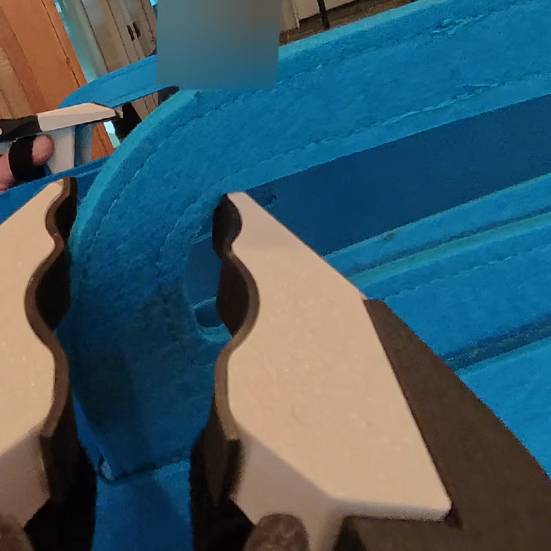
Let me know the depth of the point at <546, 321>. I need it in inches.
6.7 in.
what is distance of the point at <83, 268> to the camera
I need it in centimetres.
11.7 cm.
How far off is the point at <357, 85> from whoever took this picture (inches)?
4.8 in.
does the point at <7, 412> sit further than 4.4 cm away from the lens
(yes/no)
Yes.
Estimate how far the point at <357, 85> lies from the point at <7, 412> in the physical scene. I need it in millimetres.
96 mm.
